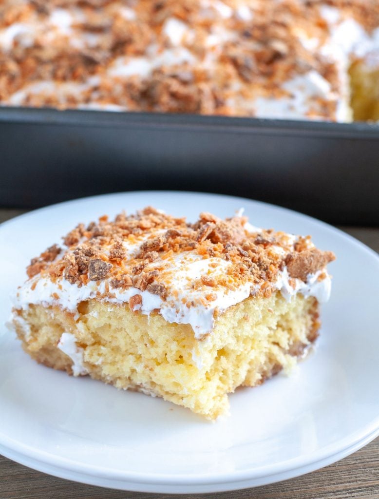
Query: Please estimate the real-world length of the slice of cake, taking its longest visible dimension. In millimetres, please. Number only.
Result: 100
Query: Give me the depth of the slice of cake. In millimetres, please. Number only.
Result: 281
